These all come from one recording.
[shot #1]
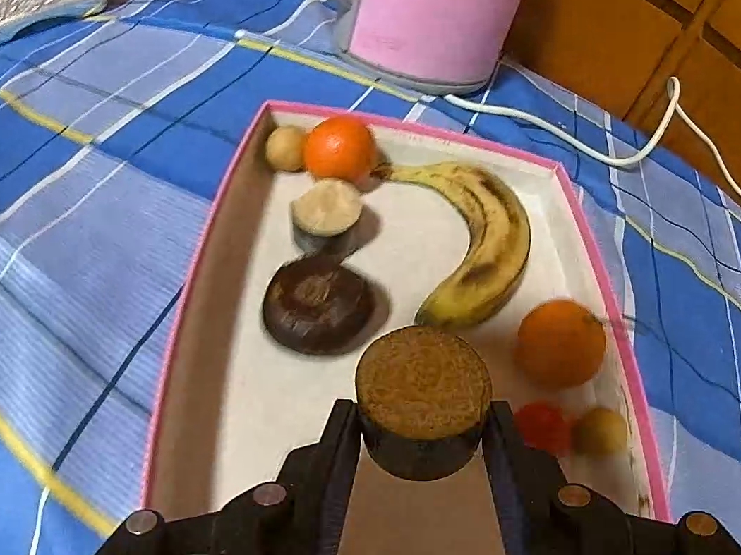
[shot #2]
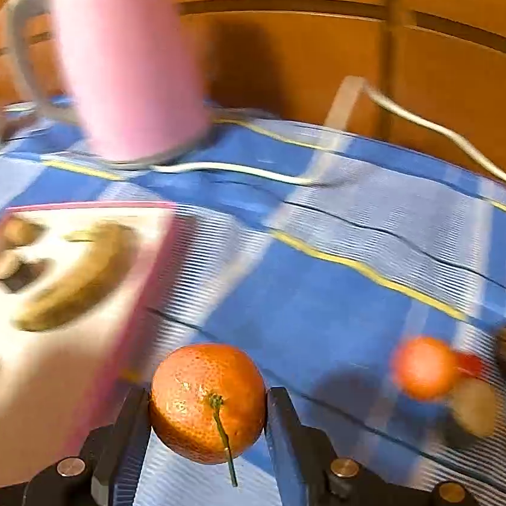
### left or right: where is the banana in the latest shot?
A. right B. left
B

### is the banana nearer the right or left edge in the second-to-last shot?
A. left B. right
B

